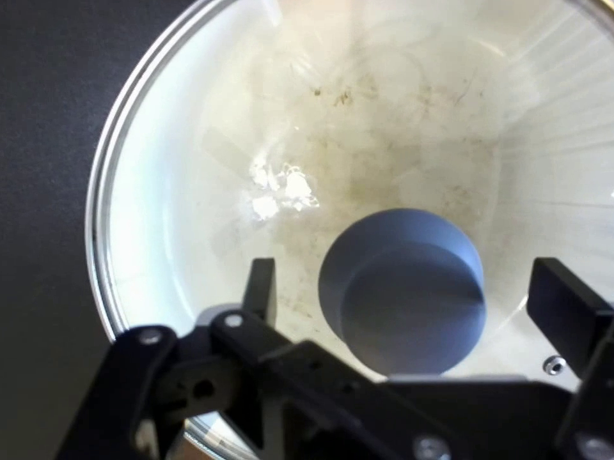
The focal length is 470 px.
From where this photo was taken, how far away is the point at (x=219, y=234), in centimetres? Close to 28.2 centimetres.
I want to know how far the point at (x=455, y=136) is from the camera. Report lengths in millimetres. About 263 millimetres from the camera.
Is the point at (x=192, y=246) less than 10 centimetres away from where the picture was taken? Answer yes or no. no
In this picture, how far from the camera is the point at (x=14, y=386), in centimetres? Its depth is about 33.1 centimetres.
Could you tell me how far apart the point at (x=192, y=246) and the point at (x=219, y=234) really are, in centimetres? They're about 1.7 centimetres apart.
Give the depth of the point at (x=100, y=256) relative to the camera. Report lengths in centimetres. Close to 21.7 centimetres.
